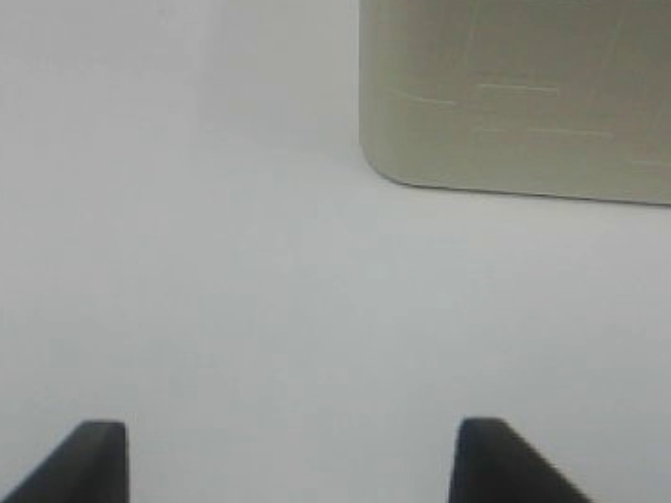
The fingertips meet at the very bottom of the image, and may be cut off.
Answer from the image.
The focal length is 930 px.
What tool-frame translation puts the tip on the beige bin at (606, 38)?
4.9 inches right, 0.8 inches up and 10.0 inches forward.
